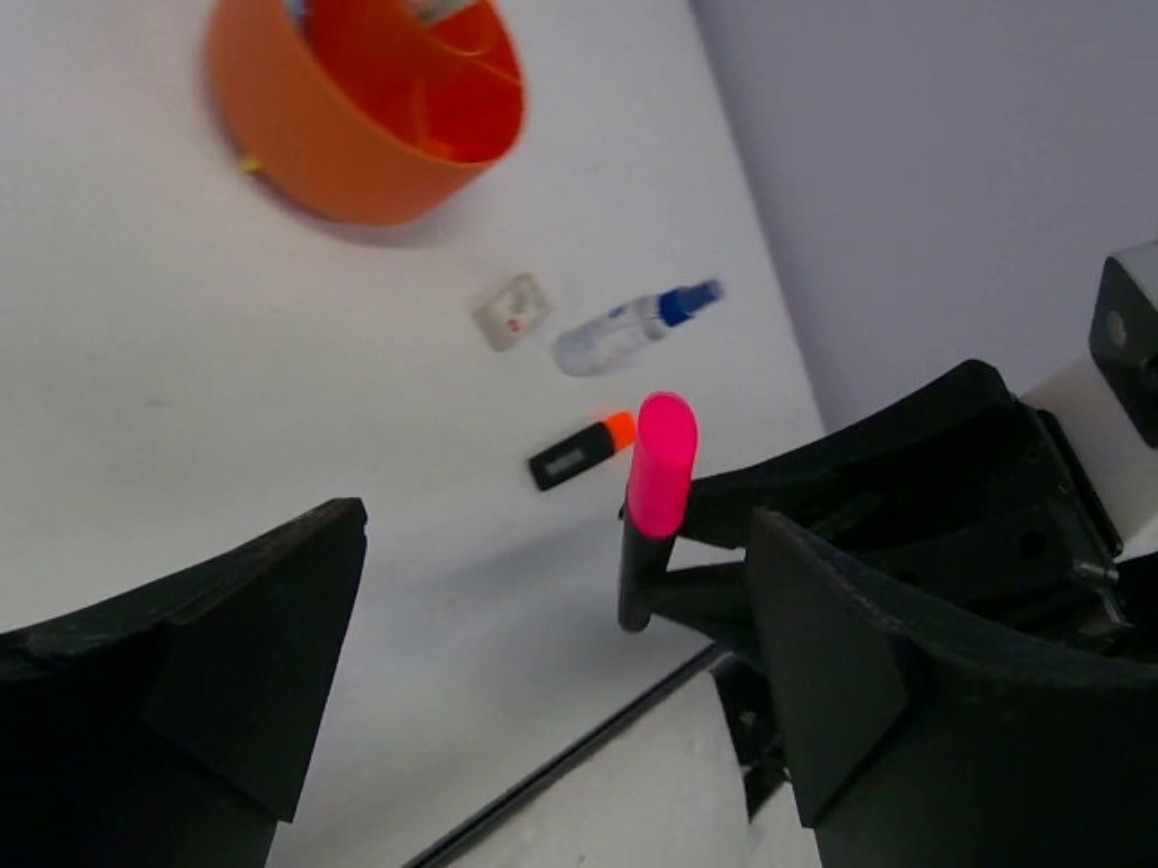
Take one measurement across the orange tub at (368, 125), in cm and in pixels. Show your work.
True size ≈ 15.3 cm
Edge pixels: (223, 113), (523, 113)
Size in pixels = 523 - 223 = 300 px
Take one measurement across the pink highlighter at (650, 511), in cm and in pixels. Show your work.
True size ≈ 1.6 cm
Edge pixels: (626, 508), (683, 516)
Size in pixels = √((683 - 626)² + (516 - 508)²) = 58 px
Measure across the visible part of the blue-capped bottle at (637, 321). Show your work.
True size ≈ 3.0 cm
Edge pixels: (628, 303), (649, 345)
Size in pixels = √((649 - 628)² + (345 - 303)²) = 47 px
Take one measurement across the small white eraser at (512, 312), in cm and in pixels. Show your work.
True size ≈ 3.2 cm
Edge pixels: (499, 289), (525, 332)
Size in pixels = √((525 - 499)² + (332 - 289)²) = 50 px
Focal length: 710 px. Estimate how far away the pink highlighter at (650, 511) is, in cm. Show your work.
Distance from the camera = focal length × true size / size in pixels = 710 × 1.6 / 58 = 19.6 cm
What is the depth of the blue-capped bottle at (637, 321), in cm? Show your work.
Distance from the camera = focal length × true size / size in pixels = 710 × 3.0 / 47 = 45.3 cm
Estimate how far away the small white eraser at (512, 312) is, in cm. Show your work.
Distance from the camera = focal length × true size / size in pixels = 710 × 3.2 / 50 = 45.4 cm
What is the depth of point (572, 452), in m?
0.473
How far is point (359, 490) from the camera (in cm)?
36.8
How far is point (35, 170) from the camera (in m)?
0.295
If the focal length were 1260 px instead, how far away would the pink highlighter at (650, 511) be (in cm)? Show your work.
Distance from the camera = focal length × true size / size in pixels = 1260 × 1.6 / 58 = 34.8 cm
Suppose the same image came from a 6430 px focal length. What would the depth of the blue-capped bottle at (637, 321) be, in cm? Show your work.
Distance from the camera = focal length × true size / size in pixels = 6430 × 3.0 / 47 = 410.4 cm
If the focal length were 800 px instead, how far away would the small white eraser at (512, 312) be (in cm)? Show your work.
Distance from the camera = focal length × true size / size in pixels = 800 × 3.2 / 50 = 51.2 cm
